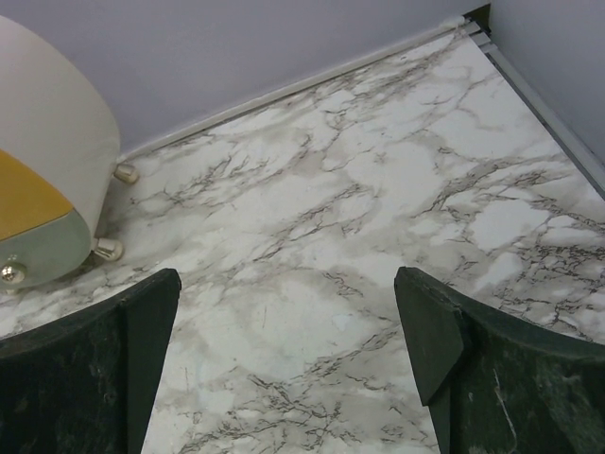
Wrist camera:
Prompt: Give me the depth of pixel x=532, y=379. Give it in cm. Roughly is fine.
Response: Close to 6 centimetres.

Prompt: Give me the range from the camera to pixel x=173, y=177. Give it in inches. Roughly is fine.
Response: The camera is 19 inches from pixel x=173, y=177.

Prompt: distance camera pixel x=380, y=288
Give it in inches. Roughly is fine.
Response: Close to 12 inches.

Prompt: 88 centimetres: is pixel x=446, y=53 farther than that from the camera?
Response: nope

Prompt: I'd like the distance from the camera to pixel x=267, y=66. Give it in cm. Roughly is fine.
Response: Roughly 49 centimetres from the viewpoint.

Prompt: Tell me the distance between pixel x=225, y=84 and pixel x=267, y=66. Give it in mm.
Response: Roughly 62 millimetres.

